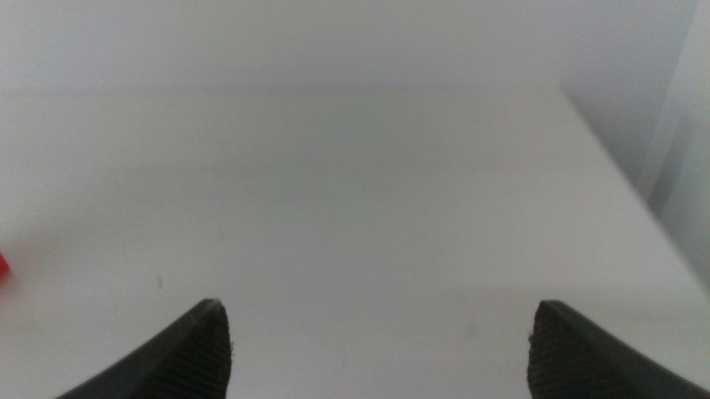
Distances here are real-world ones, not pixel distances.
The spot at pixel (69, 154) to the spot at pixel (657, 32), how far? That's roughly 65.9 cm.
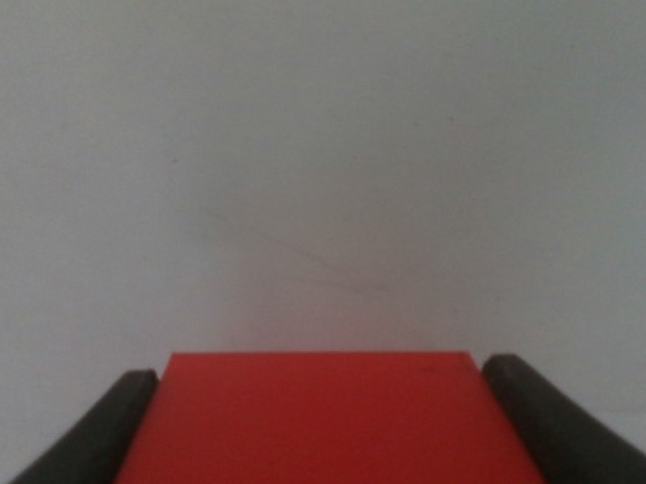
The spot at pixel (505, 449) to the spot at pixel (415, 476), how far? That's roughly 1.6 cm.
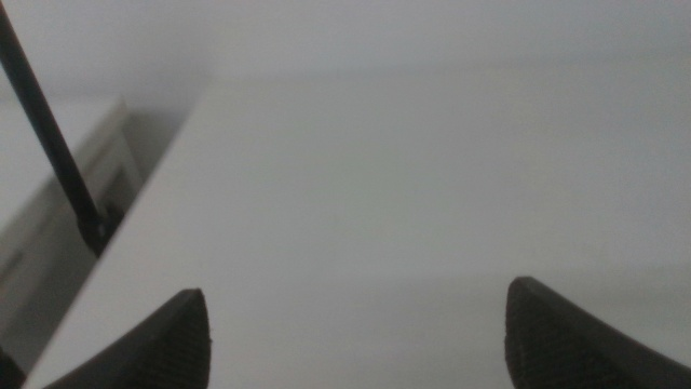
The spot at pixel (226, 62) to the spot at pixel (180, 283), how far? That's roughly 35.3 cm.
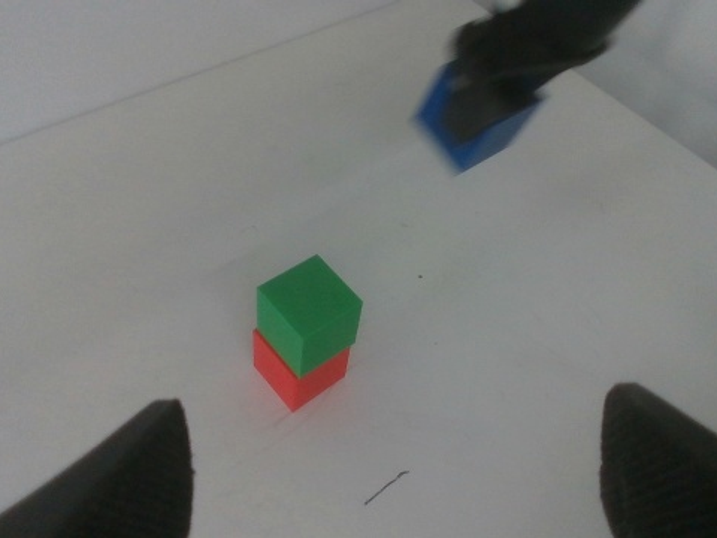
The spot at pixel (481, 26) to the spot at pixel (502, 227), how far? That's roughly 30.0 cm.
